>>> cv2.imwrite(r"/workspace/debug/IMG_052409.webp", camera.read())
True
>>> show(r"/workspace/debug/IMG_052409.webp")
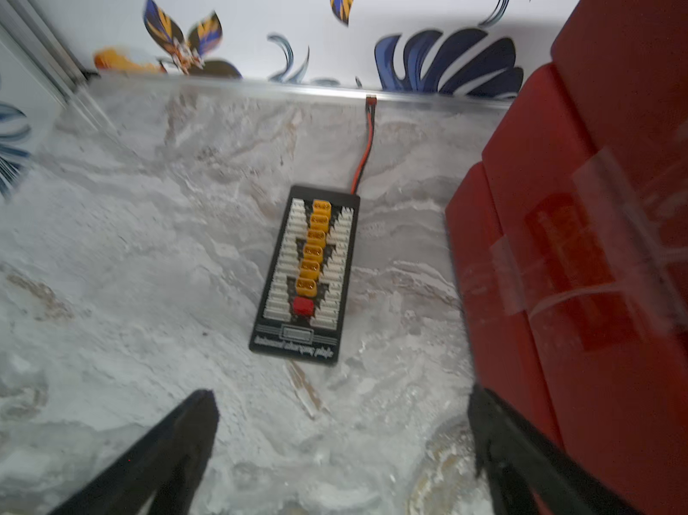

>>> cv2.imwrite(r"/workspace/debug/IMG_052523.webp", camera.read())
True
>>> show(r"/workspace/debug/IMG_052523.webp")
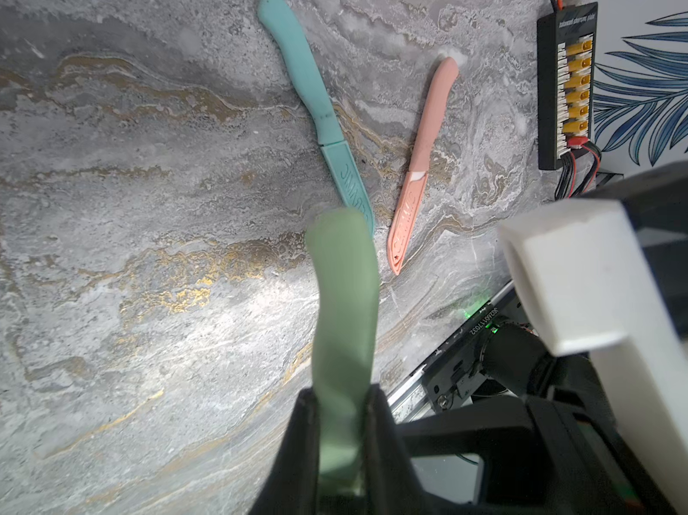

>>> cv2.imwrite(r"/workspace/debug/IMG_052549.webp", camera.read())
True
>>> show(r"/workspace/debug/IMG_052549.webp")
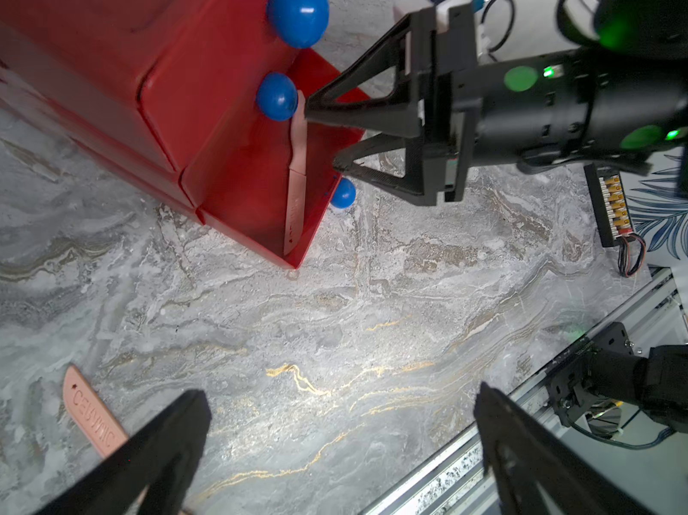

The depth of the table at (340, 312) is 32.8 centimeters.
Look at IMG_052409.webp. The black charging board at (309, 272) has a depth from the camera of 23.3 centimeters.
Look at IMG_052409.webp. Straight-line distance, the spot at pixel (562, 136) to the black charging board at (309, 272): 17.7 centimeters.
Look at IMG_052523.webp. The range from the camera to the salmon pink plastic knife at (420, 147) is 22.6 centimeters.
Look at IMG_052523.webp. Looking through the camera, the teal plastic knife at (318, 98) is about 18.1 centimeters away.
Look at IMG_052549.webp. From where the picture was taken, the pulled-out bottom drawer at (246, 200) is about 29.8 centimeters away.
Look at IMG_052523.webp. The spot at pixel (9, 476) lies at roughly 17.2 centimeters from the camera.
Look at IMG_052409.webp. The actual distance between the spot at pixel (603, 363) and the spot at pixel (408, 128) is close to 27.9 centimeters.
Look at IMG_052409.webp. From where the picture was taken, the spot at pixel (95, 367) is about 22.0 centimeters away.
